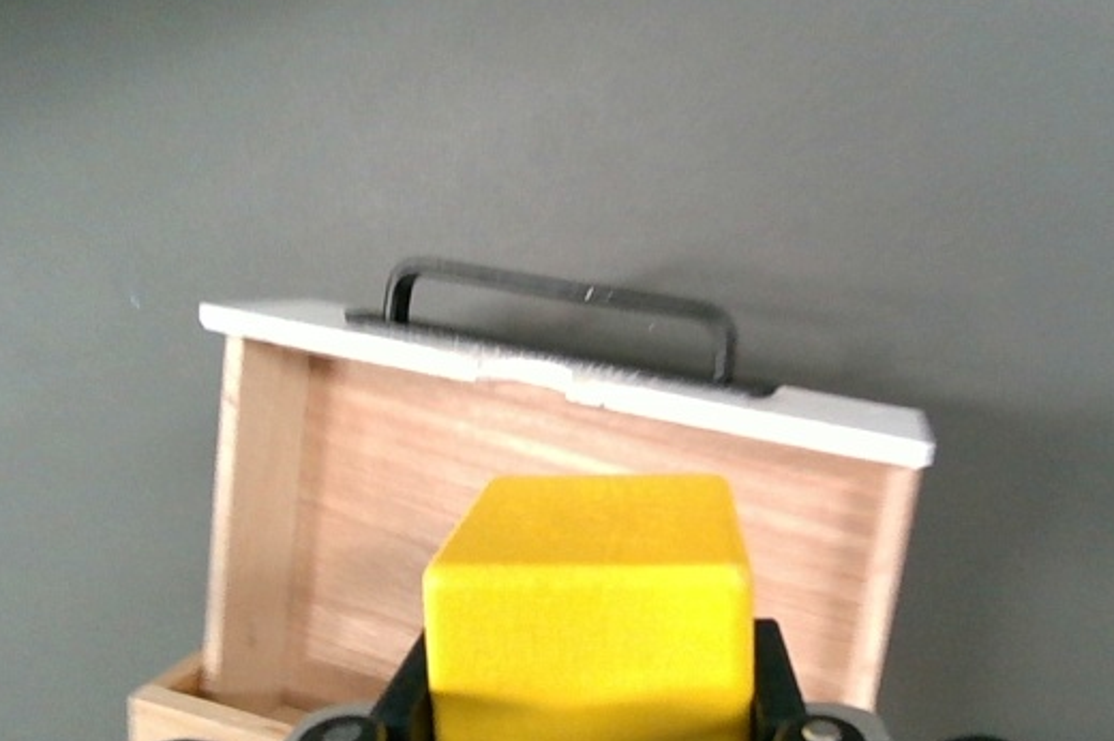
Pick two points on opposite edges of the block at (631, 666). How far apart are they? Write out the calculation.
Actual span ≈ 4.9 cm
Edges: (428, 669), (753, 665)
Span in the image = √((753 - 428)² + (669 - 665)²) = 325 px
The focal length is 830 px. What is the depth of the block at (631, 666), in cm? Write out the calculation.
Distance = focal length × actual span / span in the image = 830 × 4.9 / 325 = 12.5 cm
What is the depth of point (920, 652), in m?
0.49
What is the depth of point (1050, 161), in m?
0.42
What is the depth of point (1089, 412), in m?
0.44
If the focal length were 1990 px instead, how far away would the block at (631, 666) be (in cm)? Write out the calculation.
Distance = focal length × actual span / span in the image = 1990 × 4.9 / 325 = 30.0 cm
